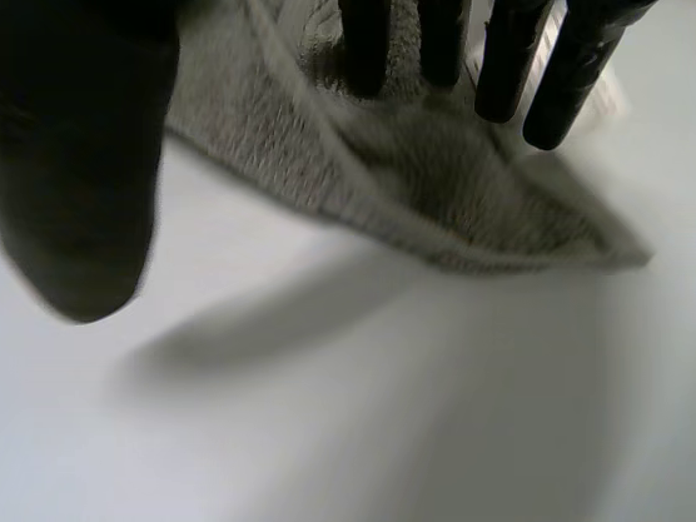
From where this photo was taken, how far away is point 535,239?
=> Roughly 30.5 cm.
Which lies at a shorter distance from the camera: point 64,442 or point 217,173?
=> Point 64,442.
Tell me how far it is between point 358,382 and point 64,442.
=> Roughly 15.5 cm.
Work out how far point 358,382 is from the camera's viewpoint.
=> Roughly 26.3 cm.
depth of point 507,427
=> Roughly 24.1 cm.
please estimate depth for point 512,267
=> Roughly 30.1 cm.
